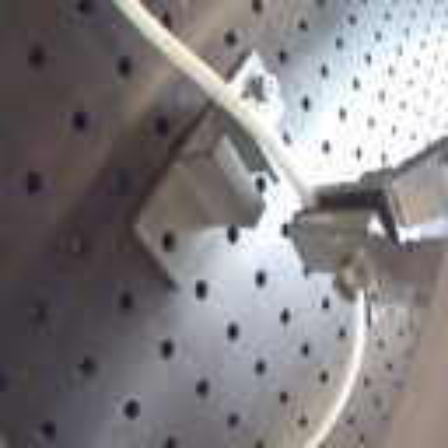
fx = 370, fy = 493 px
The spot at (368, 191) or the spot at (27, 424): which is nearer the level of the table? The spot at (27, 424).
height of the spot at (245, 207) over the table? ~1.1 in.
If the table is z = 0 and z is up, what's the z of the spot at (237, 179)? ~1.1 in.
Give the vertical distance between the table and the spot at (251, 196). ~1.2 in.
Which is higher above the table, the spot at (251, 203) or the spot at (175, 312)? The spot at (251, 203).
